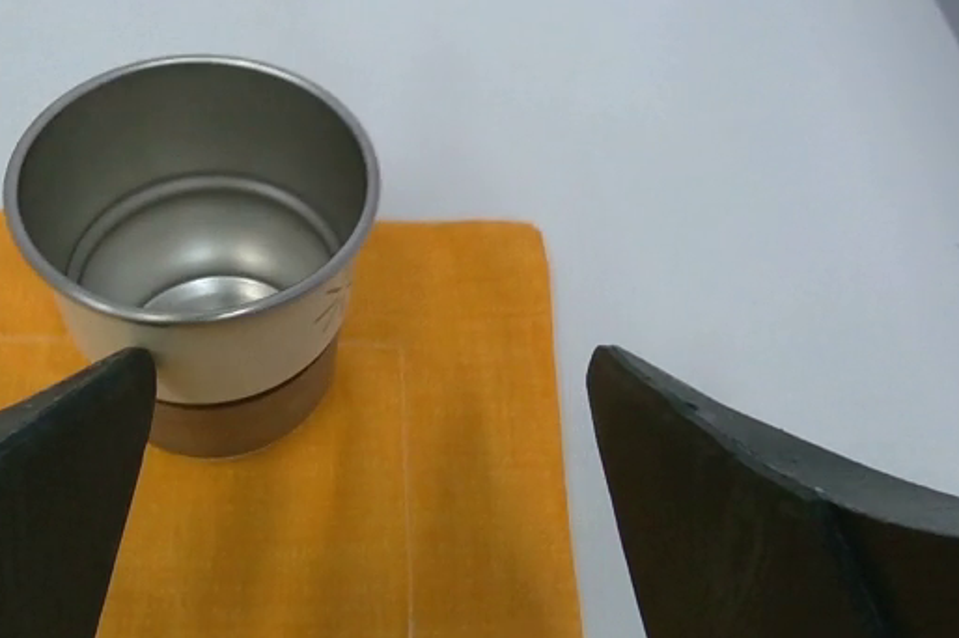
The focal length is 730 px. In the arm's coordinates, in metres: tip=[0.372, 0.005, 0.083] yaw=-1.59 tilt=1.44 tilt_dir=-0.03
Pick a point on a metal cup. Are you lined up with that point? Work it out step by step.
Metal cup: pixel (193, 194)
Going straight down, the gripper lands at: (360, 471)
Offset right in the picture ≈ -0.048 m
Offset up in the picture ≈ 0.060 m
Picture right, in the arm's axes = (cos(yaw), sin(yaw)) = (cos(-1.59), sin(-1.59)) = (-0.019, -1.000)
Picture up, in the arm's axes = (-sin(yaw), cos(yaw)) = (1.000, -0.019)
Move = offset right × picture right + offset up × picture up = -0.048 × (-0.019, -1.000) + 0.060 × (1.000, -0.019) = (0.061, 0.047) m
Target = tip + move = (0.372, 0.005) + (0.061, 0.047) = (0.433, 0.052) m
Distance to move = √(0.061² + 0.047²) = 0.077 m
Lined up (within 0.02 m)? 0.077 ≥ 0.02, so no
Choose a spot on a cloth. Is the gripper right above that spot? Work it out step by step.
Cloth: pixel (375, 560)
Going straight down, the gripper lands at: (360, 471)
Offset right in the picture ≈ 0.005 m
Offset up in the picture ≈ -0.024 m
Picture right, in the arm's axes = (cos(yaw), sin(yaw)) = (cos(-1.59), sin(-1.59)) = (-0.019, -1.000)
Picture up, in the arm's axes = (-sin(yaw), cos(yaw)) = (1.000, -0.019)
Move = offset right × picture right + offset up × picture up = 0.005 × (-0.019, -1.000) + (-0.024) × (1.000, -0.019) = (-0.024, -0.005) m
Target = tip + move = (0.372, 0.005) + (-0.024, -0.005) = (0.348, 0.000) m
Distance to move = √((-0.024)² + (-0.005)²) = 0.025 m
Lined up (within 0.02 m)? 0.025 ≥ 0.02, so no
